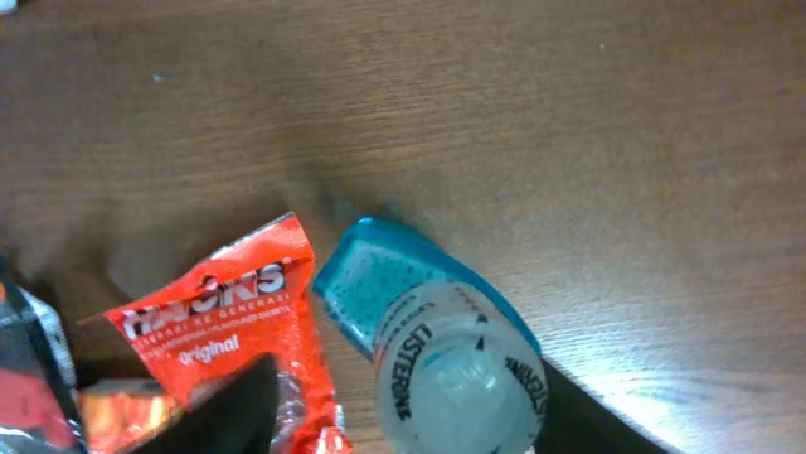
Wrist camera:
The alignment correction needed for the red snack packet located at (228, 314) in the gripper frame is 89 mm to the left and 58 mm down.
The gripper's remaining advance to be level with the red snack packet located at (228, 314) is 100 mm.
